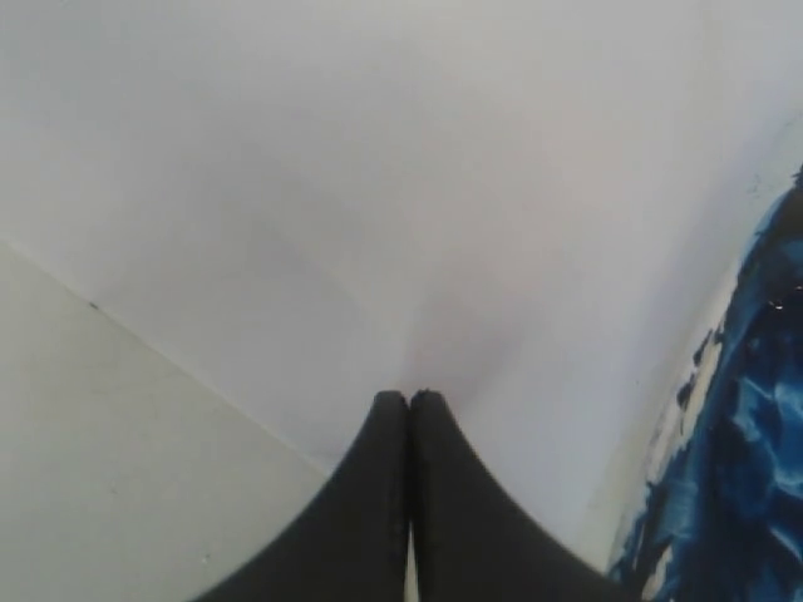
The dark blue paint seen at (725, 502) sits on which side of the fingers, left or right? Right
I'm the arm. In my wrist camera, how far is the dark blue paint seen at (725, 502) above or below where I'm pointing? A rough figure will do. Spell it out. Four centimetres down
